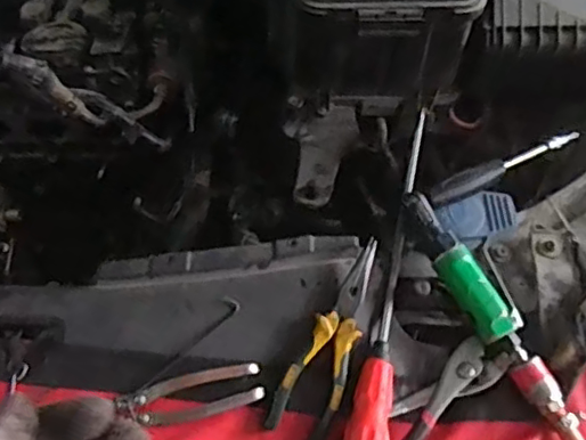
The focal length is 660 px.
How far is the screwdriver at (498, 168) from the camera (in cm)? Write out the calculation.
Edge pixels: (430, 200), (578, 131)
Real span parallel to the image plane ≈ 16.2 cm
Apparent span = √((578 - 430)² + (200 - 131)²) = 163 px
Depth = focal length × real span / apparent span = 660 × 16.2 / 163 = 65.6 cm
